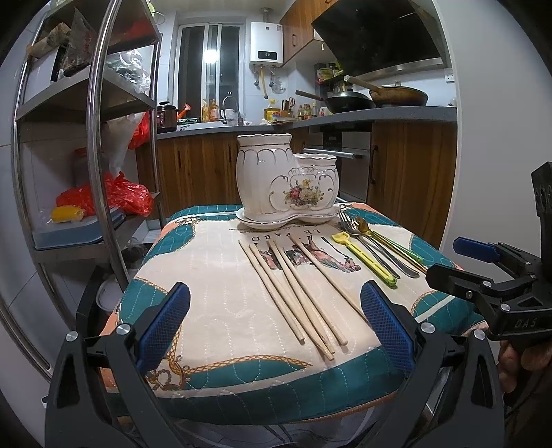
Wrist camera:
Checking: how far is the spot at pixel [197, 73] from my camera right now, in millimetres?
1769 millimetres
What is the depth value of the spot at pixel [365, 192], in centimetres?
79.8 centimetres
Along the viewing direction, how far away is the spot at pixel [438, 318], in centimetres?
14.3 centimetres
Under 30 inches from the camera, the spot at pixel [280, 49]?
No
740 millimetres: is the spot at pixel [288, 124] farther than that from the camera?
Yes
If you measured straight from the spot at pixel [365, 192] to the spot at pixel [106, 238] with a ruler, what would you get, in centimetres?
88.3 centimetres
